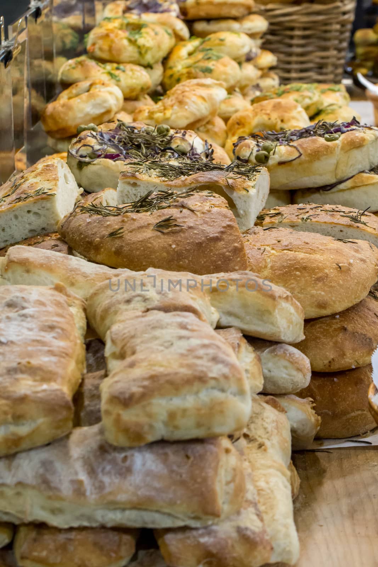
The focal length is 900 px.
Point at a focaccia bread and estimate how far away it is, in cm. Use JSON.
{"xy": [157, 231], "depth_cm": 107.4}
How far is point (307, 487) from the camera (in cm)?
102.0
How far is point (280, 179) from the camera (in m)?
1.426
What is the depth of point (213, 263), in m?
1.055
